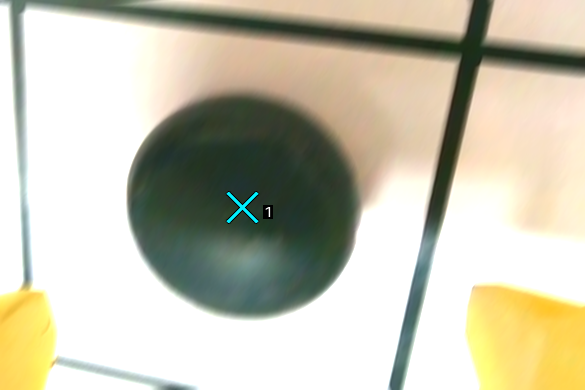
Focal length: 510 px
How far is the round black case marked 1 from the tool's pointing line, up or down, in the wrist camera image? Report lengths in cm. Up: 1 centimeter
